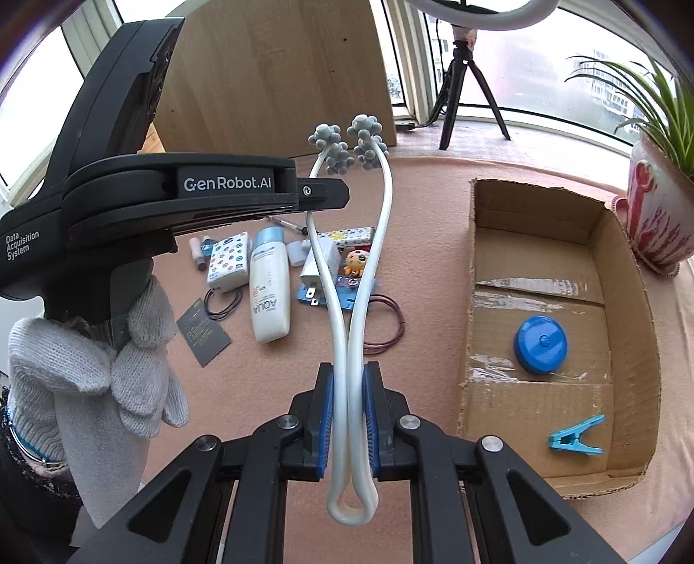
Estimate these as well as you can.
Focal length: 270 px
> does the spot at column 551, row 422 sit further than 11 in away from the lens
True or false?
False.
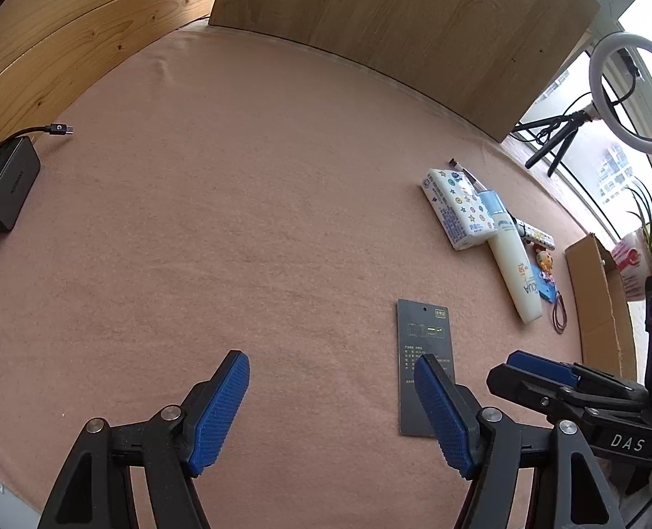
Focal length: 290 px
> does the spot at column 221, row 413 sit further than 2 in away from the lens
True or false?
True.
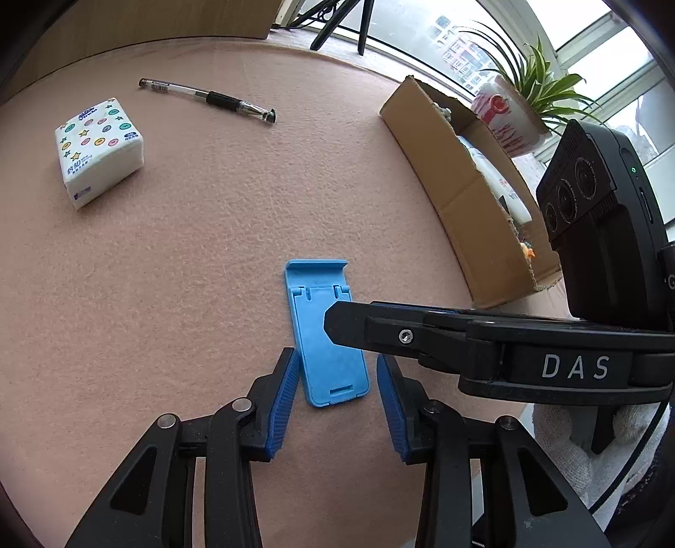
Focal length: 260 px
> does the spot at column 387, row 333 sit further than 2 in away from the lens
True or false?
True.
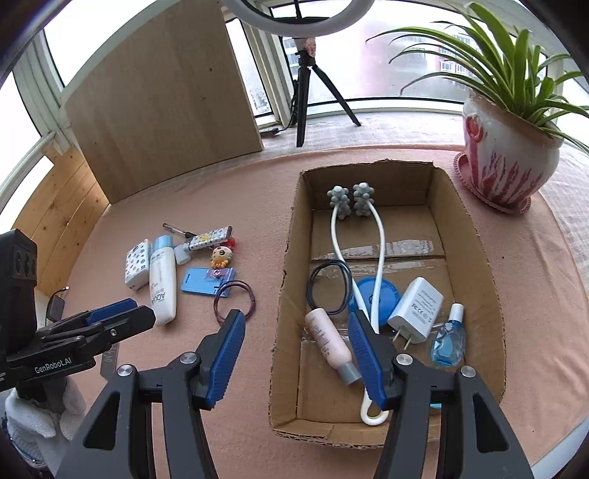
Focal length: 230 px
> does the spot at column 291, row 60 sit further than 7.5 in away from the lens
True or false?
True.
